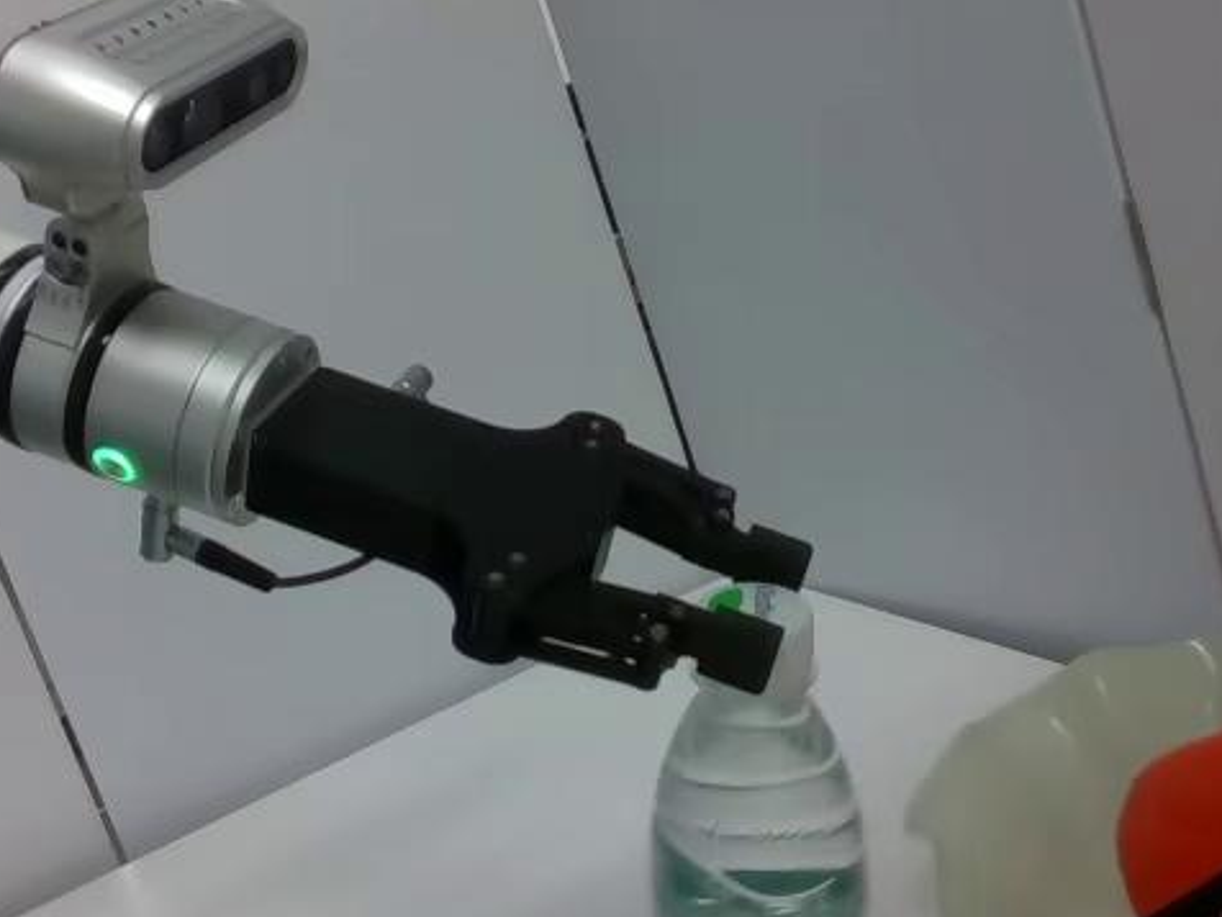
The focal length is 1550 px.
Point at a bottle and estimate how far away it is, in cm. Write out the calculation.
Pixel: (758, 851)
Edges: (655, 805), (856, 805)
Span in pixels = 856 − 655 = 201 px
Real span ≈ 5.6 cm
Distance from the camera = focal length × real span / span in pixels = 1550 × 5.6 / 201 = 43.2 cm
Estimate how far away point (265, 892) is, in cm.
77.0
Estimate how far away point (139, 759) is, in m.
0.872
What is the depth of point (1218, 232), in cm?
56.8
